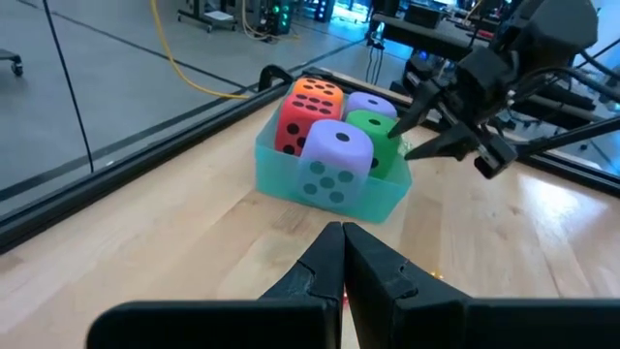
For the purple-blue die located at (336, 153), the width is 7.7 centimeters.
In this image, the depth of the purple-blue die located at (336, 153) is roughly 33.5 centimeters.
Between the green die located at (375, 124) and the translucent green tray, the one that lies farther from the camera is the green die.
